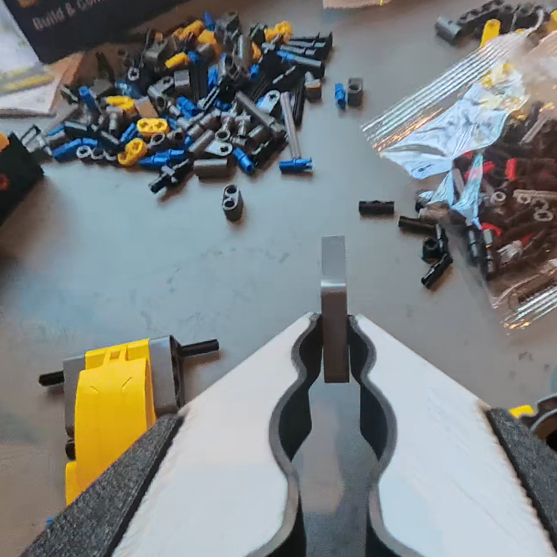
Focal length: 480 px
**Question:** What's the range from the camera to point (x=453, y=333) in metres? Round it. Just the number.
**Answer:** 0.18

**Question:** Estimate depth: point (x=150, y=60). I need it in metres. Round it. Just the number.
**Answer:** 0.30

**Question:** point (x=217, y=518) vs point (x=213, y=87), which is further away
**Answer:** point (x=213, y=87)

